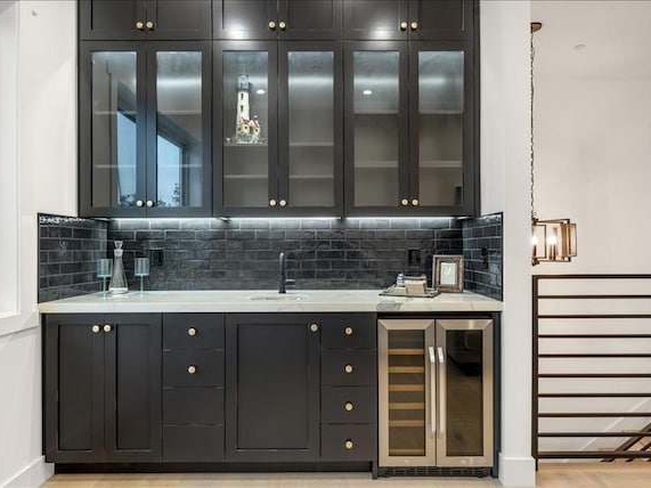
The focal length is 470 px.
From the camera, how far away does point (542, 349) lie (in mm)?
4092

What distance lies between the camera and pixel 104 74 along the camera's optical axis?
2797mm

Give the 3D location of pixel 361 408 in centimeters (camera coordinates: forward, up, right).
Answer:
(246, -86, 19)

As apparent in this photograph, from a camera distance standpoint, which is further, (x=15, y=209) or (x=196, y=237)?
(x=196, y=237)

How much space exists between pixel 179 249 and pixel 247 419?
1.24 metres

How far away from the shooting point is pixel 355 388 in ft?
8.07

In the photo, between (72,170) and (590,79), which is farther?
(590,79)

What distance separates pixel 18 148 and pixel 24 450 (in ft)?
4.84

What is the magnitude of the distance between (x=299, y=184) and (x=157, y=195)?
838 mm

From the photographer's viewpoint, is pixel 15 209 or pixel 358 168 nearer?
pixel 15 209

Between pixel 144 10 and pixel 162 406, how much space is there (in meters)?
2.23

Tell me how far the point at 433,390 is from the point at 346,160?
1368 millimetres

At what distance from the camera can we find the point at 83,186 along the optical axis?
2791 mm

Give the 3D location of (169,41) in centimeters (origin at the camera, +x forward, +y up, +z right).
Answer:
(277, 118, -91)

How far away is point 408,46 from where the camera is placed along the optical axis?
109 inches

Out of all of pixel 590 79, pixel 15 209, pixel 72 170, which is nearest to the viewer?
pixel 15 209

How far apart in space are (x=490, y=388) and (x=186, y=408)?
5.18ft

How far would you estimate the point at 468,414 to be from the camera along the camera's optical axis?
8.05 feet

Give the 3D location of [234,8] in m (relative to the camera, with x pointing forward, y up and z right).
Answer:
(2.78, 1.38, -0.53)

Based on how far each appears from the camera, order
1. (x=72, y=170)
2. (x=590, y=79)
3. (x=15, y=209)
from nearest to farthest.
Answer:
(x=15, y=209), (x=72, y=170), (x=590, y=79)

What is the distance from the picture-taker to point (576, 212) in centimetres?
410

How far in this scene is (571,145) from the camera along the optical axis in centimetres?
409

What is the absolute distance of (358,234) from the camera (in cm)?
315
